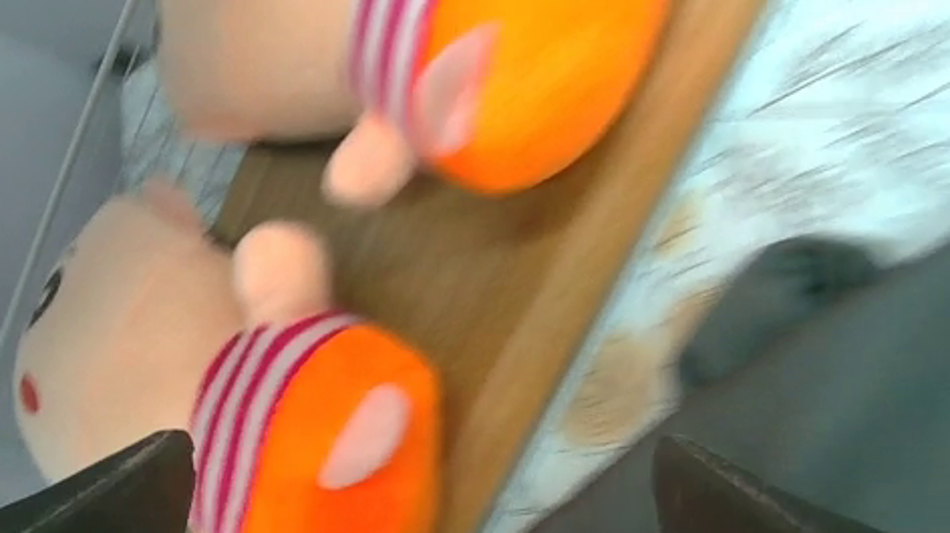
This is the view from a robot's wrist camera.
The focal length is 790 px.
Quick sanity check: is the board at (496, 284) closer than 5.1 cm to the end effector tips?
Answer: No.
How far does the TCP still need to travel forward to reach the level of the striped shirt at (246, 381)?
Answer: Approximately 0.056 m.
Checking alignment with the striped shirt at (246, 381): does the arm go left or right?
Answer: Left, I think.
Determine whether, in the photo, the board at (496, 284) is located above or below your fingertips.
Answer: In the photo, the board at (496, 284) is above the fingertips.
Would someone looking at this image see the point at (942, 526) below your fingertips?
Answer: Yes.
